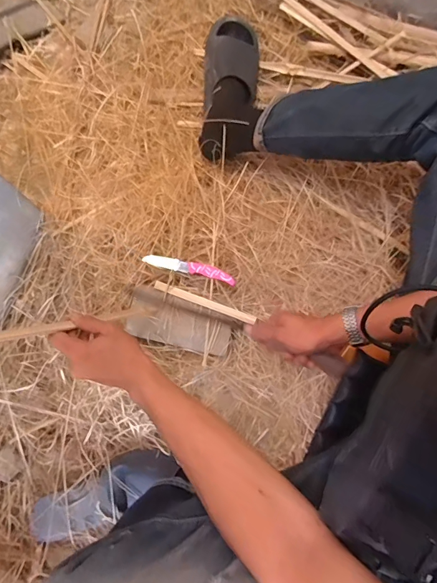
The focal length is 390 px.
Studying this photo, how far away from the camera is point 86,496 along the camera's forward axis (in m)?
0.747

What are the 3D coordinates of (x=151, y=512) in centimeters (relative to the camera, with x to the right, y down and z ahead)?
(-9.7, 30.8, 55.6)

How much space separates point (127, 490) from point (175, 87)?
0.875 m

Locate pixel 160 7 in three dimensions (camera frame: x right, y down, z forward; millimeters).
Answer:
(-143, -691, 884)

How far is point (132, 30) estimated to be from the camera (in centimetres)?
89.8

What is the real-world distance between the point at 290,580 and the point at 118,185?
760 millimetres

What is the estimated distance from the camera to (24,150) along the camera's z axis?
0.908m

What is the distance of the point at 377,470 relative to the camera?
1.133 feet

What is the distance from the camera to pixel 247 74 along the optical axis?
2.670 feet

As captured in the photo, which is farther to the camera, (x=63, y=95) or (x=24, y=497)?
(x=63, y=95)

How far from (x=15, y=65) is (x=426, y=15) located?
1.002 m

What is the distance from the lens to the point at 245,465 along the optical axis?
15.62 inches

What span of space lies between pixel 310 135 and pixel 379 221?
0.284 metres

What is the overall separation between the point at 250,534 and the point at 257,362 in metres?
0.439

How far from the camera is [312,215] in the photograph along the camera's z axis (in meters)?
0.839

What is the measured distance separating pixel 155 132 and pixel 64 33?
0.421 metres

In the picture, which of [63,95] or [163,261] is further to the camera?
[63,95]

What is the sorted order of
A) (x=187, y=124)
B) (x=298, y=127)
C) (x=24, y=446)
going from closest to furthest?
(x=298, y=127)
(x=24, y=446)
(x=187, y=124)

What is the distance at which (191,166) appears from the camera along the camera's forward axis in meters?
0.816

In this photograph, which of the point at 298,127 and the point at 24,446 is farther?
the point at 24,446

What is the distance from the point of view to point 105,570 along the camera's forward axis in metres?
0.333

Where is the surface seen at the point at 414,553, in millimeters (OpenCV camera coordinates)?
(130, 174, 282)

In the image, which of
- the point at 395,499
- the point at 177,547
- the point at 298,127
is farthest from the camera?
the point at 298,127
